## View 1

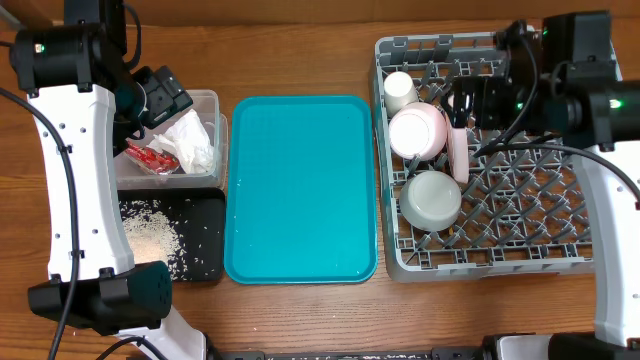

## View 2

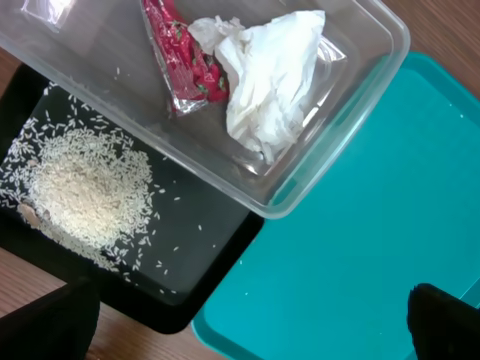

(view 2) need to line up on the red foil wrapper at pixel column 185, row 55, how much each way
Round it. 6 centimeters to the left, then 4 centimeters up.
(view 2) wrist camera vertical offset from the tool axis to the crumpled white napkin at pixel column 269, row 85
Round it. 2 centimeters up.
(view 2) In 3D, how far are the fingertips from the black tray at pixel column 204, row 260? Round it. ~30 centimeters.
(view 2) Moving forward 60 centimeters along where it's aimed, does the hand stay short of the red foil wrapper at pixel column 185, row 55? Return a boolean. False
